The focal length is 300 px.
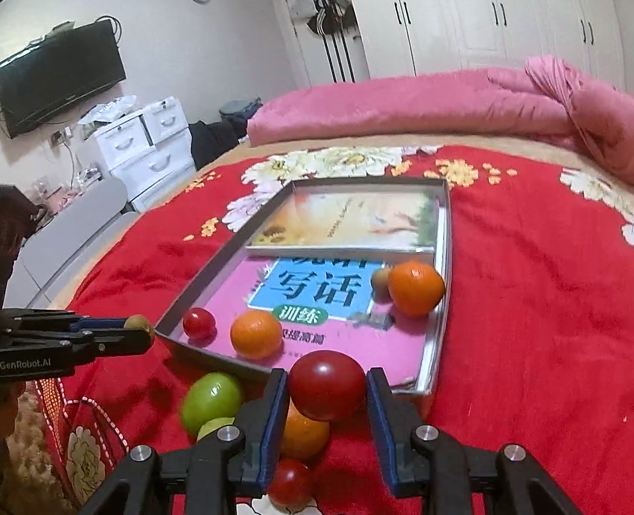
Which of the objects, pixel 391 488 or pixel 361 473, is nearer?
pixel 391 488

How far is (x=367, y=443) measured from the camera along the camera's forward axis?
0.149 metres

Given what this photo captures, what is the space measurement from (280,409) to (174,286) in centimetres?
31.8

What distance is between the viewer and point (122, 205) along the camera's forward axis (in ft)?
3.819

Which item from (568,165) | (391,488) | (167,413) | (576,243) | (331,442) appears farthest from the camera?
(568,165)

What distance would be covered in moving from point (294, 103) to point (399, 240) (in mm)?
745

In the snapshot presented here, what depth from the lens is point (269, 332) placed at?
207 millimetres

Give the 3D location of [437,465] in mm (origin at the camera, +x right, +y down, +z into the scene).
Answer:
(29, 49, 54)

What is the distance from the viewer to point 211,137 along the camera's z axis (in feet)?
5.252

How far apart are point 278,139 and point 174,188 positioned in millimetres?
328

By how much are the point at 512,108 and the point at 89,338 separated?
2.733 feet

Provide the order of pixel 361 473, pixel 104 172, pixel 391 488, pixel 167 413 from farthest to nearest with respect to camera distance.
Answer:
pixel 104 172 → pixel 167 413 → pixel 361 473 → pixel 391 488

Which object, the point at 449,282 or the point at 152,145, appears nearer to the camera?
the point at 449,282

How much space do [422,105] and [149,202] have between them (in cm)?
128.8

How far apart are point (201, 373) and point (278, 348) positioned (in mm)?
71

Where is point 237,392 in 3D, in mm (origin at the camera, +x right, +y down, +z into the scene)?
(-56, 92, 185)

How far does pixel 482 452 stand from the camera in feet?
0.198

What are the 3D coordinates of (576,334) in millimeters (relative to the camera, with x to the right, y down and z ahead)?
(202, 51, 158)

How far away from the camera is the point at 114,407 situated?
204 mm

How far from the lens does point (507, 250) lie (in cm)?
24.7

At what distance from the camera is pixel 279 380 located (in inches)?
3.91

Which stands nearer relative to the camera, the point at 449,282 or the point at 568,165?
the point at 449,282

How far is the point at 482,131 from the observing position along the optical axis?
23.44 inches
